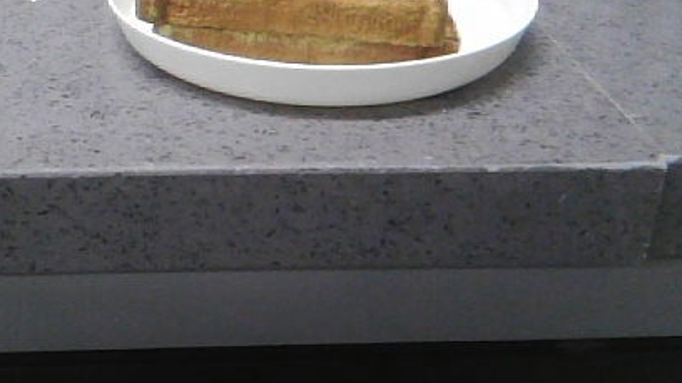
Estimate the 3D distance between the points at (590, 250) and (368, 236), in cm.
7.5
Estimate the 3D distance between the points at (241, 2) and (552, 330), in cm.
17.3
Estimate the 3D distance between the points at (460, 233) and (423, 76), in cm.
5.4
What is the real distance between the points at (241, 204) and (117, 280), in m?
0.066
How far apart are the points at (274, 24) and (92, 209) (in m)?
0.095
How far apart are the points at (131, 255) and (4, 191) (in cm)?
4.6
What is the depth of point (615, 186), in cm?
26.6
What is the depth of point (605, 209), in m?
0.269
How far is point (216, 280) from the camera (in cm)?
30.2
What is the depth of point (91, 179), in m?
0.261
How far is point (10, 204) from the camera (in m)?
0.263
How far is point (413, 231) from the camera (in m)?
0.271
